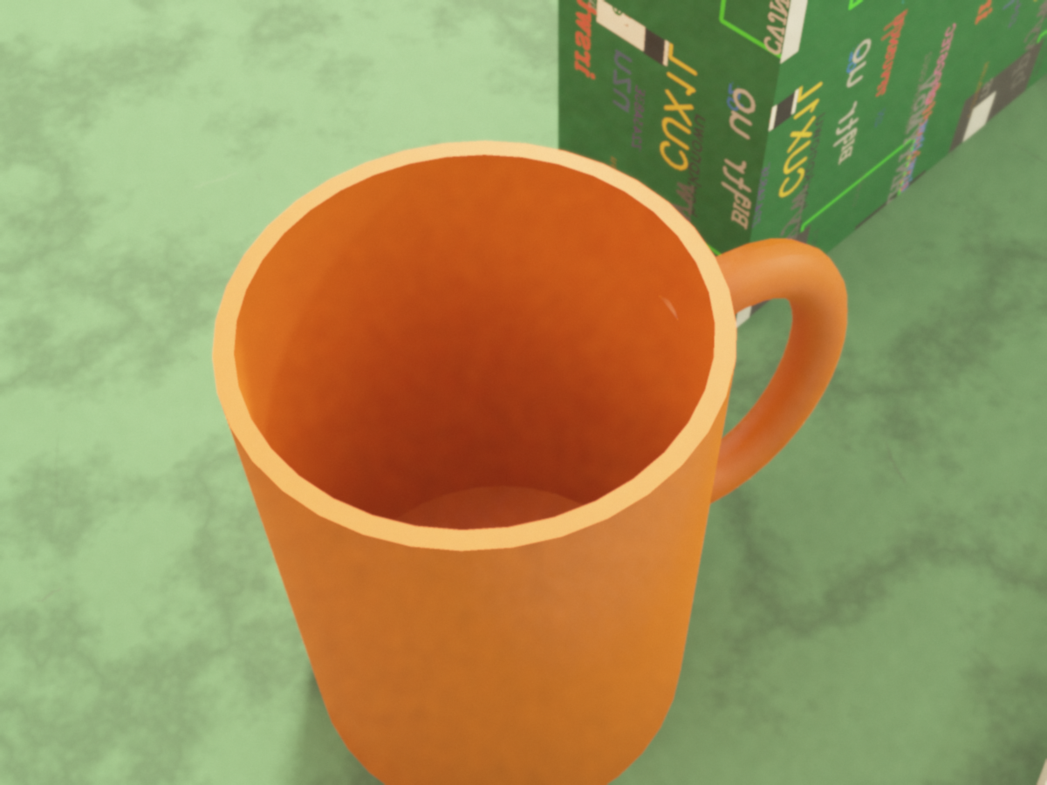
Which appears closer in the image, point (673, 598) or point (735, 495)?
point (673, 598)

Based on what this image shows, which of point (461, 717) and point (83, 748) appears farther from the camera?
point (83, 748)

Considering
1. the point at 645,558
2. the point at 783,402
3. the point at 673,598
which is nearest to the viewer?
the point at 645,558

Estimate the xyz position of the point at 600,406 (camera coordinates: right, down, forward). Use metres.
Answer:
(0.015, 0.003, 0.258)

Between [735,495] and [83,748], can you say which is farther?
[735,495]

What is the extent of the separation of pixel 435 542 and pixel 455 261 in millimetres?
75

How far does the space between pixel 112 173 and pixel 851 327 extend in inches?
7.81

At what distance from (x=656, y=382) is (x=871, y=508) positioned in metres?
0.084

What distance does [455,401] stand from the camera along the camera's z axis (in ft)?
0.877

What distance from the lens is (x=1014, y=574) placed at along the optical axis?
28.4 cm

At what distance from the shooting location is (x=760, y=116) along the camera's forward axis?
10.69 inches

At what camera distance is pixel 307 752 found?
0.264m

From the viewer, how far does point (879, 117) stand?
1.013 feet

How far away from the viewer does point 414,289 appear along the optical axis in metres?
0.237

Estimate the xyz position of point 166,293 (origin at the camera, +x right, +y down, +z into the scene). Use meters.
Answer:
(-0.089, -0.025, 0.335)

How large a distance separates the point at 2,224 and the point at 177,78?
68 millimetres

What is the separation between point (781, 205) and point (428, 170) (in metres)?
0.111

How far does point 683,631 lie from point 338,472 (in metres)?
0.072

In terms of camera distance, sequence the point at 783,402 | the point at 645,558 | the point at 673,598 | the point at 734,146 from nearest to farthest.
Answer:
the point at 645,558 < the point at 673,598 < the point at 783,402 < the point at 734,146

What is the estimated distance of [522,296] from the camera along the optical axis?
24.2 centimetres

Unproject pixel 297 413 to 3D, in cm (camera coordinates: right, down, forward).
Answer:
(-3.9, 0.4, 23.2)

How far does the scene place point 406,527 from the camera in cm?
17.4

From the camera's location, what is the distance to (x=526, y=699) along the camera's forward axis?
21.1 centimetres
